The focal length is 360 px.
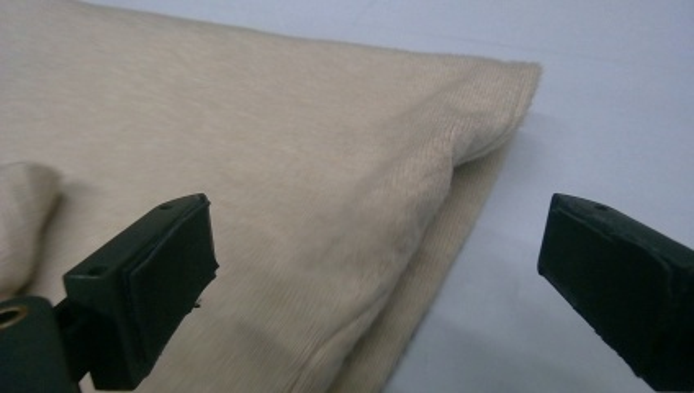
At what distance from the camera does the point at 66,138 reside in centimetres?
19.4

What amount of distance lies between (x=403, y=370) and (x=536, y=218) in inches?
3.21

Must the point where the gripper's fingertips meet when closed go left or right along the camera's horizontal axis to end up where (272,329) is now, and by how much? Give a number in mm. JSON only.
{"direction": "left", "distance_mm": 33}

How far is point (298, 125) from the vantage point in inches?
7.31

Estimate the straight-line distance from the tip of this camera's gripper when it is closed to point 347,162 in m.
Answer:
0.057

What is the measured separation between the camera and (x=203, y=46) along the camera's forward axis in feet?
0.805

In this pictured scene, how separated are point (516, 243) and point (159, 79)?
0.733 feet

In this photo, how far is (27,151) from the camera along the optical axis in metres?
0.188

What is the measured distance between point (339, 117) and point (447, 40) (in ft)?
0.339

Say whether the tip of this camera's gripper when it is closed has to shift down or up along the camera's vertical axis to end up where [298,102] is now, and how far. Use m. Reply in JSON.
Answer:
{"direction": "up", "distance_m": 0.059}

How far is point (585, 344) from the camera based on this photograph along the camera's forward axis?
0.373 feet

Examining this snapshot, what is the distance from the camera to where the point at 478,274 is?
131 mm

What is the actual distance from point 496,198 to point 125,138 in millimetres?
190

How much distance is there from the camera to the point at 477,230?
14.3cm

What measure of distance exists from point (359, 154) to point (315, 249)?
0.060 metres

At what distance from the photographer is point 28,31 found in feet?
0.894

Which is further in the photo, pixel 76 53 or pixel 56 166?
pixel 76 53

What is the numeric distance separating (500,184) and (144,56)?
24.1cm

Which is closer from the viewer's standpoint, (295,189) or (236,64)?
(295,189)

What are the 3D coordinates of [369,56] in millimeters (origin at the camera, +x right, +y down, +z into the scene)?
(14, -85, 215)

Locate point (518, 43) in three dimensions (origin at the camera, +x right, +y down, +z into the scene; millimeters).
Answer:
(109, -97, 225)

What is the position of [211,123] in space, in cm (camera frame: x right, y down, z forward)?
(-7.3, -3.9, 19.3)

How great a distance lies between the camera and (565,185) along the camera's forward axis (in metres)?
0.153

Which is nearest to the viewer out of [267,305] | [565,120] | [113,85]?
[267,305]

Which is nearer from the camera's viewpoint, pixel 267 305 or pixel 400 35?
pixel 267 305

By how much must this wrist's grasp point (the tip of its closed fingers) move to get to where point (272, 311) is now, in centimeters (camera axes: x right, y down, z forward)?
(-3.1, 2.8, -0.5)

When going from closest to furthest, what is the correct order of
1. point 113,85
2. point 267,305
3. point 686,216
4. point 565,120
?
point 267,305 → point 686,216 → point 565,120 → point 113,85
